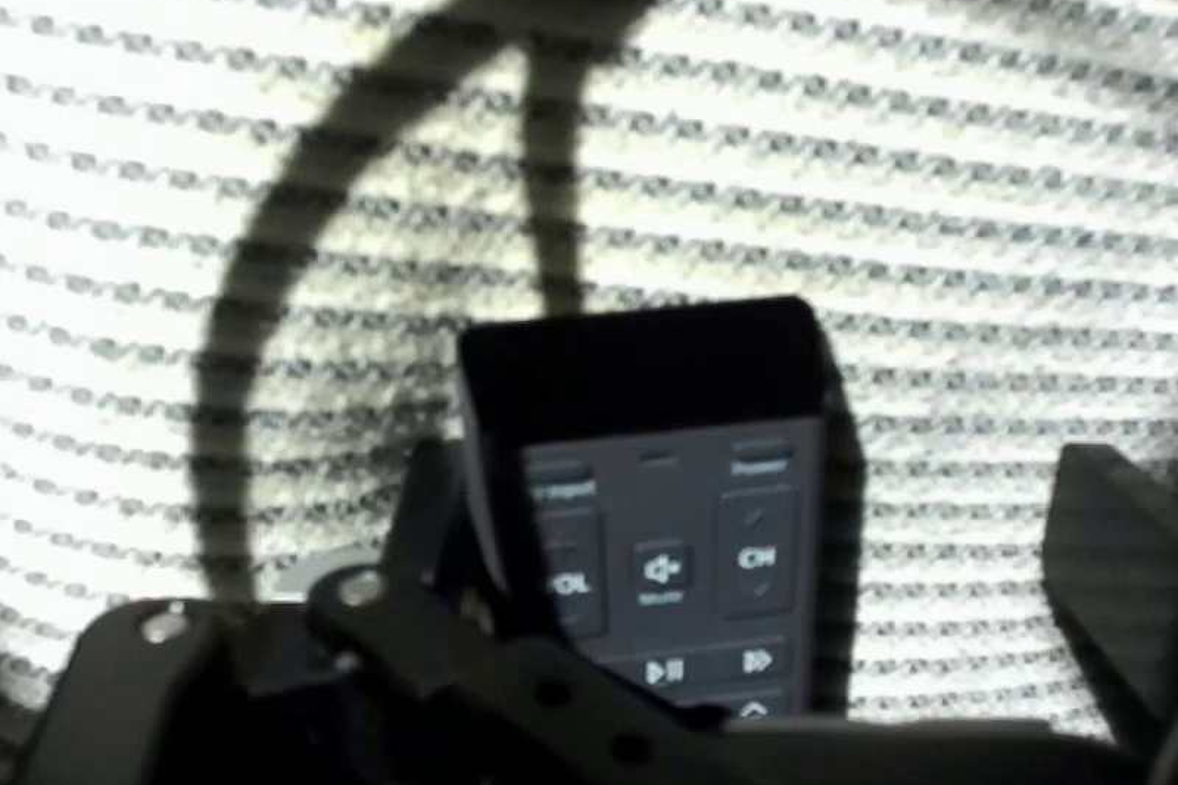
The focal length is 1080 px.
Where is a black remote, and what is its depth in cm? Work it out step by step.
Position in the image: (642, 413)
Edges: (475, 522), (822, 505)
Size in pixels = sqrt((822 - 475)^2 + (522 - 505)^2) = 347 px
Actual size: about 4.7 cm
Distance = focal length * actual size / size in pixels = 1080 * 4.7 / 347 = 14.6 cm
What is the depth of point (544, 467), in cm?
13.9
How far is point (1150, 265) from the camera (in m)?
0.164
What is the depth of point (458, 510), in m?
0.137
